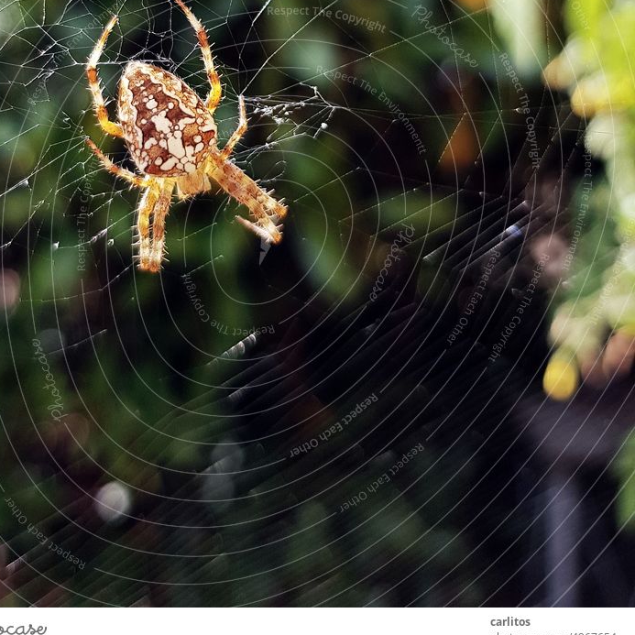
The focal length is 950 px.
Prompt: Tell me the distance from the viewpoint to the spider at (x=176, y=145). Report lengths in inches. No need to be exact. Tell me briefly.
Response: From where the picture was taken, the spider at (x=176, y=145) is about 3 inches away.

